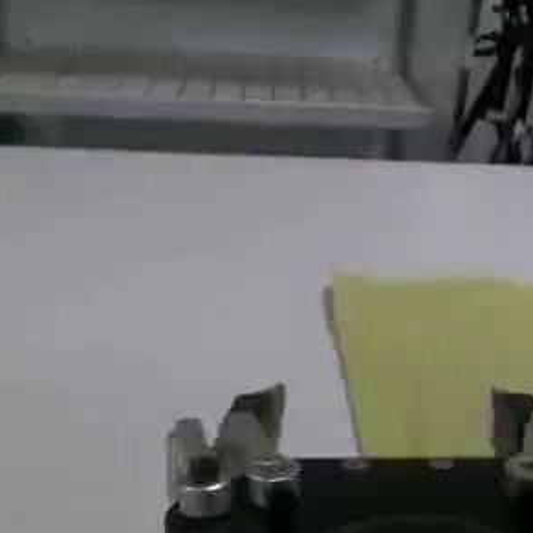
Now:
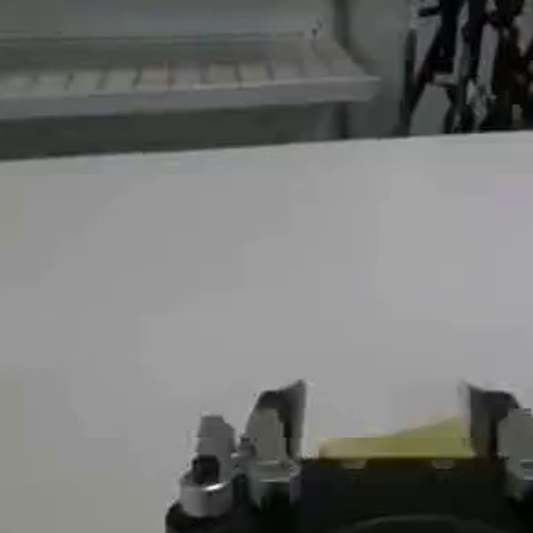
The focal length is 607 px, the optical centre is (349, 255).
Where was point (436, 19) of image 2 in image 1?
[492, 59]
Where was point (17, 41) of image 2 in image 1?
[108, 49]
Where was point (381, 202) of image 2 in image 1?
[419, 215]
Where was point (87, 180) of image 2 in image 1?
[169, 172]
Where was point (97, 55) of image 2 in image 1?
[178, 67]
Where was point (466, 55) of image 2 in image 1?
[517, 96]
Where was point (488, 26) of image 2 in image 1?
out of view
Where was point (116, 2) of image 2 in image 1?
[199, 21]
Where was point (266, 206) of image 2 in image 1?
[319, 208]
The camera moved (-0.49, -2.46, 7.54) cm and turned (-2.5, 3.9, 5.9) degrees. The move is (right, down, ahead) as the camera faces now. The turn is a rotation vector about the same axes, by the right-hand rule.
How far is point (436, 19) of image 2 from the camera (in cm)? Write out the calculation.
Match in image 1: (492, 59)
Lens distortion: small
Corrected for the turn = (492, 59) rotated by (2.5, -3.9, -5.9) degrees = (429, 20)
Disparity in x = 429 − 436 = -7 px, too small to triangulate
Depth ≈ 128.6 cm
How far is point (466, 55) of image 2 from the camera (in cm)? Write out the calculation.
Match in image 1: (517, 96)
Lens distortion: small
Corrected for the turn = (517, 96) rotated by (2.5, -3.9, -5.9) degrees = (457, 56)
Disparity in x = 457 − 466 = -9 px, too small to triangulate
Depth ≈ 121.0 cm
